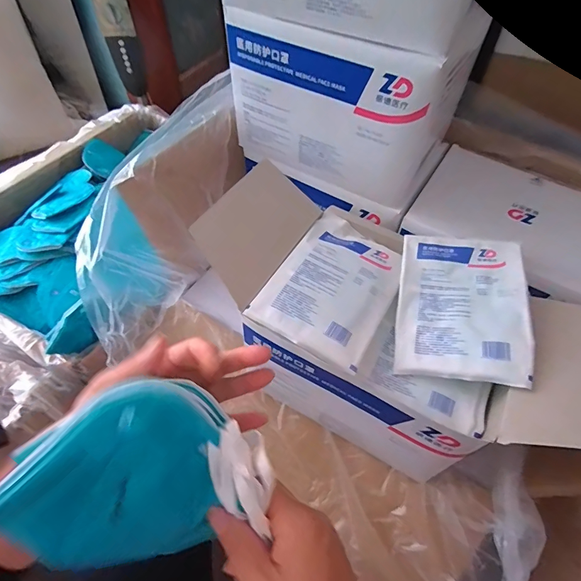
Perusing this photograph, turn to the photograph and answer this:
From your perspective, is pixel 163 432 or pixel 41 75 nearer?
pixel 163 432

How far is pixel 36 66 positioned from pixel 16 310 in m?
1.671

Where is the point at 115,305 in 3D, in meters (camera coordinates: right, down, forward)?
(-0.214, 0.019, 0.454)

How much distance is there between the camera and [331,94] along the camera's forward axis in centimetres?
42.5

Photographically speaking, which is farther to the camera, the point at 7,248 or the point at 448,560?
the point at 7,248

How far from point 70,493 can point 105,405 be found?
0.048m

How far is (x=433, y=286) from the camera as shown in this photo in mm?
422

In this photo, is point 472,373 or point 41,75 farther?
point 41,75

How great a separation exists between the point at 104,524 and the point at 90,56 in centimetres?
208.9

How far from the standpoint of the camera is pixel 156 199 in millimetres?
504

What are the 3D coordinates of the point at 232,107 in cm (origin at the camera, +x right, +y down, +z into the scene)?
(-8.4, -26.6, 54.0)

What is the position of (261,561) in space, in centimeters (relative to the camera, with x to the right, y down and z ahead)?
(-1.7, 15.9, 21.8)

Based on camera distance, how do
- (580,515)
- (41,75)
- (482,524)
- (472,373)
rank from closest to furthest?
(472,373), (482,524), (580,515), (41,75)

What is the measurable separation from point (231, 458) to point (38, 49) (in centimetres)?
212.3

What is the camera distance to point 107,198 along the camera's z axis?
0.445 m

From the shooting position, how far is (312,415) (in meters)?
0.469

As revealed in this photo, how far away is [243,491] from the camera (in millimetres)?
218

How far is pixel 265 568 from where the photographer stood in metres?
0.215

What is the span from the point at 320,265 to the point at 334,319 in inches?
2.80

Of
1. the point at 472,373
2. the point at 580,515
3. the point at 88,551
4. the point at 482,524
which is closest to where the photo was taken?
the point at 88,551

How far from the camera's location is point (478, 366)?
0.355 metres

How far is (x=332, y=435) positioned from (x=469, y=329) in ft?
0.768

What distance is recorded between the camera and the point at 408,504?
466mm
